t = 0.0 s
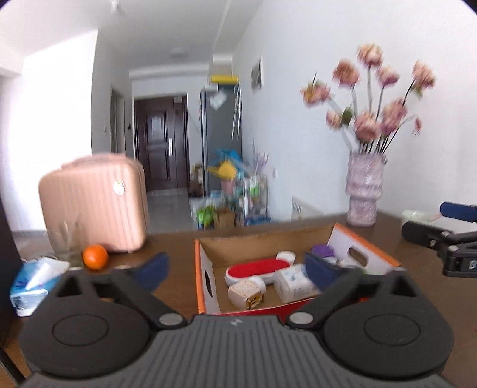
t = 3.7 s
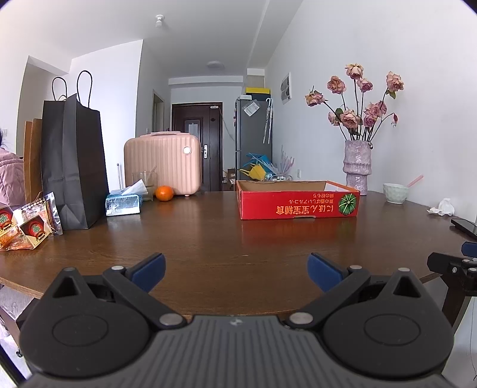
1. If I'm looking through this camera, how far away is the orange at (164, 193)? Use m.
approximately 0.74 metres
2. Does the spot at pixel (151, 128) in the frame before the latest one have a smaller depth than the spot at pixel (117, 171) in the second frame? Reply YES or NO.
NO
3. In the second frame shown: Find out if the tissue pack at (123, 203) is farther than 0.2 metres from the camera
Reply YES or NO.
YES
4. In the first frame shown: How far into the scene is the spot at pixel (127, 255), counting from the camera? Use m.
approximately 0.51 metres
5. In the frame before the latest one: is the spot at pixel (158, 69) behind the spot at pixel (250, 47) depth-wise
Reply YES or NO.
YES
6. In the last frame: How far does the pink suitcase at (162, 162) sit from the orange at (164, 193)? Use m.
approximately 0.13 metres
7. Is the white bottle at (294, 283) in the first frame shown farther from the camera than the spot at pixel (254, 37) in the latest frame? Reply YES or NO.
NO
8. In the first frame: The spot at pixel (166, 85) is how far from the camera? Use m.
approximately 4.10 metres
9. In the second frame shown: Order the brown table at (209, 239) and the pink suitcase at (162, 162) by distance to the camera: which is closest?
the brown table
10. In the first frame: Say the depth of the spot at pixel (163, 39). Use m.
approximately 2.57 metres
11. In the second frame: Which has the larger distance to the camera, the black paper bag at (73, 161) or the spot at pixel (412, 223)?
the spot at pixel (412, 223)
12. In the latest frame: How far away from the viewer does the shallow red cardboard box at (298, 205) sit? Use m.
approximately 0.53 metres
